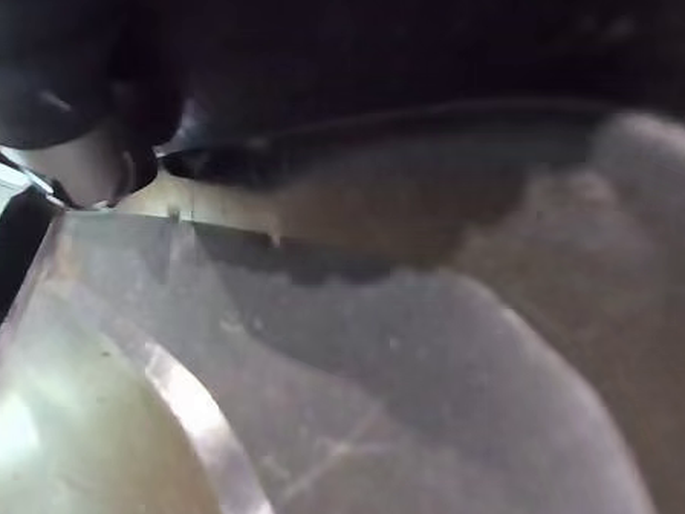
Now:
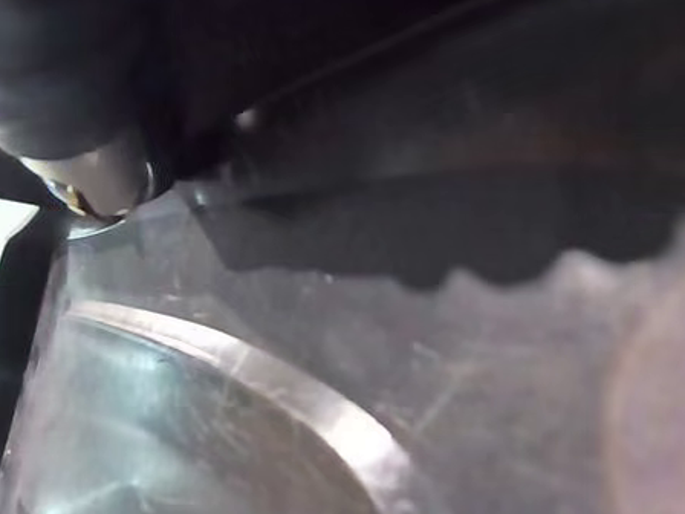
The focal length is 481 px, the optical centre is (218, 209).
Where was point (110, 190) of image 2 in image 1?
moved
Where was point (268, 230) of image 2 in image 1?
moved
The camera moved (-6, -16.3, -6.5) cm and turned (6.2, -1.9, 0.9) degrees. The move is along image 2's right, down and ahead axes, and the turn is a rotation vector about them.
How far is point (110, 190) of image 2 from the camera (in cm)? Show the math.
Same point in image 1: it moved, so can't triangulate
Depth by eye ≈ 10.6 cm
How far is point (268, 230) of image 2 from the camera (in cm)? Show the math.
Same point in image 1: it moved, so can't triangulate
Depth by eye ≈ 9.4 cm
